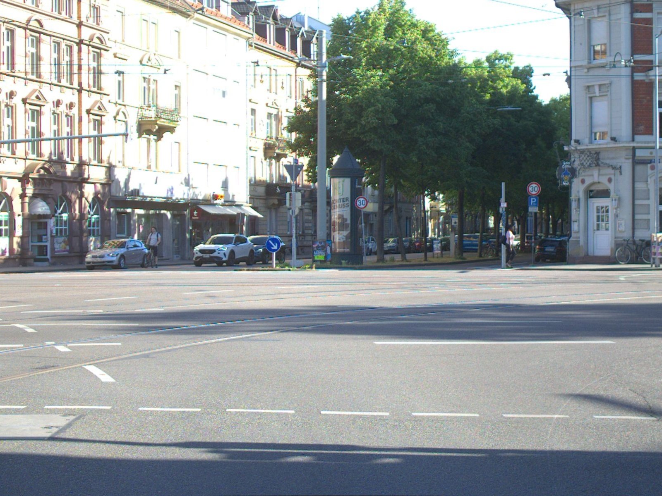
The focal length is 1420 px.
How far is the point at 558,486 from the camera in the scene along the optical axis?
829 cm

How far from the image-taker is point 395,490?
798 cm

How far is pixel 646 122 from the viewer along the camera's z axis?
57.6 meters

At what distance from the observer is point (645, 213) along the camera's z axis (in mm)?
57606

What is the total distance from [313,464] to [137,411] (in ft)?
8.04

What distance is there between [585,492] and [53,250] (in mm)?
63499

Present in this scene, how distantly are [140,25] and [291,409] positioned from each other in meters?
69.7

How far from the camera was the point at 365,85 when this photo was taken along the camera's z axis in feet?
221

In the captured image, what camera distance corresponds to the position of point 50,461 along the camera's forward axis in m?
8.51

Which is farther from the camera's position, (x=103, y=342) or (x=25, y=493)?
(x=103, y=342)

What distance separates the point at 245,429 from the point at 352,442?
31.2 inches

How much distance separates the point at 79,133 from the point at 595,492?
66.1 metres

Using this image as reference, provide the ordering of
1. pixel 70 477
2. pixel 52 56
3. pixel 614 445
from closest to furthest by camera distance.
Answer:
pixel 70 477 → pixel 614 445 → pixel 52 56

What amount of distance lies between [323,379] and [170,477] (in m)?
5.06

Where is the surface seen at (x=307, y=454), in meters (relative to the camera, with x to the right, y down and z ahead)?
(-0.15, 1.31, 9.03)

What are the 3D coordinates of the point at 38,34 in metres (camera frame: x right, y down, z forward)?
(-14.01, -10.19, 67.81)

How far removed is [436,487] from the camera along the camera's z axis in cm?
811

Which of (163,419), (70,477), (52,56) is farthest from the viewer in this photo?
(52,56)

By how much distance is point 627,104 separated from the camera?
58031 millimetres

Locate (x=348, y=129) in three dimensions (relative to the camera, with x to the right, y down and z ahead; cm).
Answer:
(82, -569, 6880)

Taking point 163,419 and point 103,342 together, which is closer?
point 163,419

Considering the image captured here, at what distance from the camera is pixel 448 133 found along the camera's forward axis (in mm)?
69039
